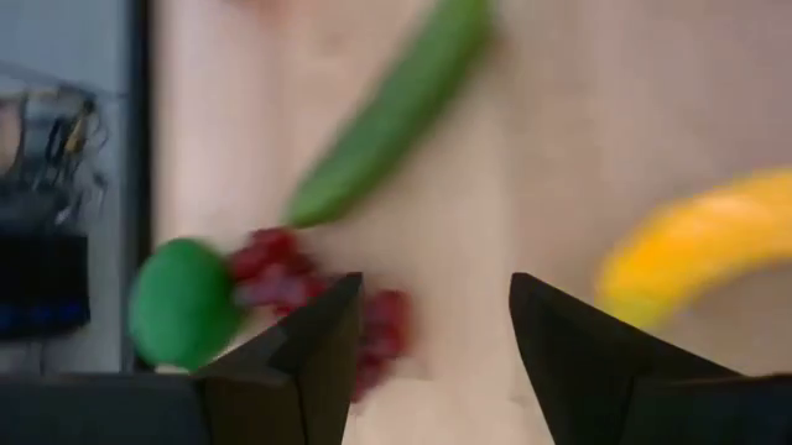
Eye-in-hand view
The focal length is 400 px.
If a depth cutoff kept only the closer of the cucumber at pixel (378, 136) and the banana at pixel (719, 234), would the cucumber be kept? Answer in JSON.
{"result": "no"}

Facing the lens head-on, would the banana be off to your right or left? Answer in JSON.
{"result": "left"}

When painting this scene from back to front, would the green round fruit at pixel (186, 315) be painted after the banana? Answer in JSON.
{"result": "no"}

If the image were rotated by 180 degrees, would the banana lie to the left or right of the cucumber? Answer in JSON.
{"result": "left"}

If the green round fruit at pixel (186, 315) is tapped gently on its left side as the camera sees it, so it shifts a bit, are the cucumber and the green round fruit at pixel (186, 315) further apart or closer together afterwards? Answer in JSON.
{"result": "closer together"}

